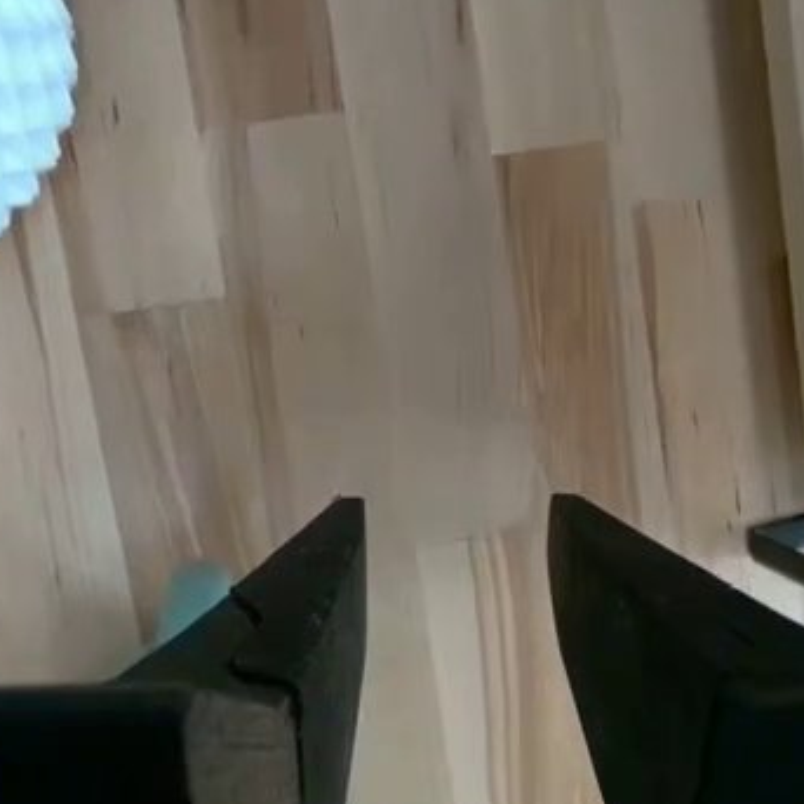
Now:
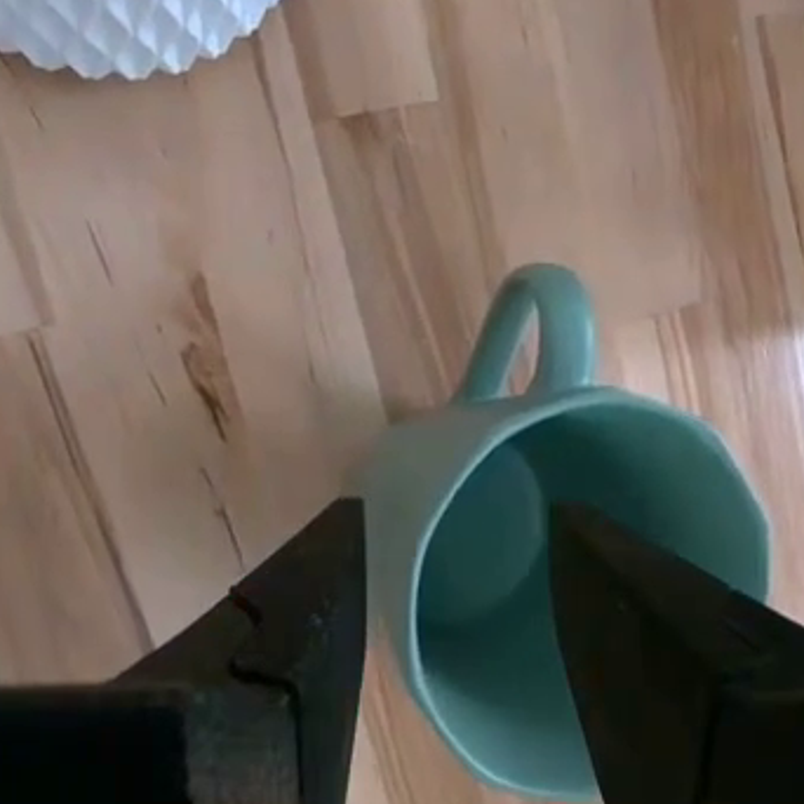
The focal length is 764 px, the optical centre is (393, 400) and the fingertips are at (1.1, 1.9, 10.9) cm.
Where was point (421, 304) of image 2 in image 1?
[188, 512]
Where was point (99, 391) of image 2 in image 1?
out of view
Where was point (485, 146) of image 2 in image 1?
[277, 347]
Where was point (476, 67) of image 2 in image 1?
[271, 261]
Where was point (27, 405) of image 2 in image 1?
out of view
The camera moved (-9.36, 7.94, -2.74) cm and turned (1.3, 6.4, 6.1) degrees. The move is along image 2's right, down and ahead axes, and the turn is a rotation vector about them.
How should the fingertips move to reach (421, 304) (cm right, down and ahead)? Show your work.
In image 1: (188, 512)
Lens distortion: small
Without the rotation = (188, 512) rotated by (-1.3, -6.4, -6.1) degrees = (107, 561)
Shift in x = 107 - 421 = -314 px
Pixels from centre = 107 - 393 = -286 px
Depth = (focal length * move right - pixels from centre * move ahead) / shift = (764 * (-9.36) - (-286) * (-2.74)) / (-314) = (-7151.04 - 783.64) / (-314) = -7934.68 / (-314) = 25.3 cm
Right of the camera = (x - centre x) * depth / focal length = (421 - 393) * 25.3 / 764 = 0.9 cm
Down from the camera = (y - centre y) * depth / focal length = (304 - 400) * 25.3 / 764 = -3.2 cm
From the fingertips = (right, down, depth) - fingertips = (0.9, -3.2, 25.3) - (1.1, 1.9, 10.9) = (-0.2, -5.1, 14.4) cm
Is that point where the fingertips would close? no
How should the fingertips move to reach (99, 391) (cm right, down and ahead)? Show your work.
In image 1: out of view, so can't triangulate
Estimated depth ~ 22.4 cm
Right of the camera = (x - centre x) * depth / focal length = (99 - 393) * 22.4 / 764 = -8.6 cm
Down from the camera = (y - centre y) * depth / focal length = (391 - 400) * 22.4 / 764 = -0.3 cm
From the fingertips = (right, down, depth) - fingertips = (-8.6, -0.3, 22.4) - (1.1, 1.9, 10.9) = (-9.7, -2.2, 11.5) cm
Is that point where the fingertips would close? no
